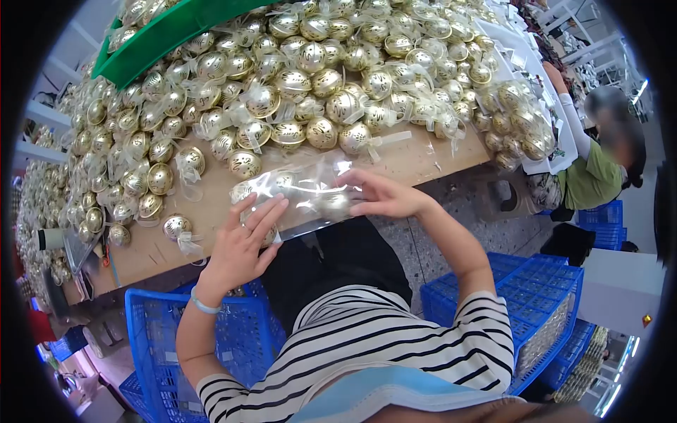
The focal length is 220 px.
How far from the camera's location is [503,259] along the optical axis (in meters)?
1.046

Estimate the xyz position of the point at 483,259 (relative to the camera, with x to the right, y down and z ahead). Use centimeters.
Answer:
(27.3, 9.0, 34.5)

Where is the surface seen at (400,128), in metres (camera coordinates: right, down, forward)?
(0.117, -0.170, 0.396)

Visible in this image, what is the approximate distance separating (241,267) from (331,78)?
32.5cm

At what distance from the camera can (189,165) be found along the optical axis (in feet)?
0.976

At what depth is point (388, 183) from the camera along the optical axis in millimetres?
334

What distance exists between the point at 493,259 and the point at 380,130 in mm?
1241

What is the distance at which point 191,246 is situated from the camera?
0.311m

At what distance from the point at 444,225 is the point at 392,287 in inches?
8.74

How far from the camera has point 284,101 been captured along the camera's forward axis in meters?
0.312

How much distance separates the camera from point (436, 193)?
49.09 inches

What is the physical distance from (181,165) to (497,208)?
1601 millimetres

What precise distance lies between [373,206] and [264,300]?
536mm

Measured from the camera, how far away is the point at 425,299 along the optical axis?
3.786 ft

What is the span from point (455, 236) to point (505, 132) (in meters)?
0.263

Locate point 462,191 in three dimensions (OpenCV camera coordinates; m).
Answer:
(0.800, -0.143, 1.264)

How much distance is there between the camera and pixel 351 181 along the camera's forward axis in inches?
13.31

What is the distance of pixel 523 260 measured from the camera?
3.035ft
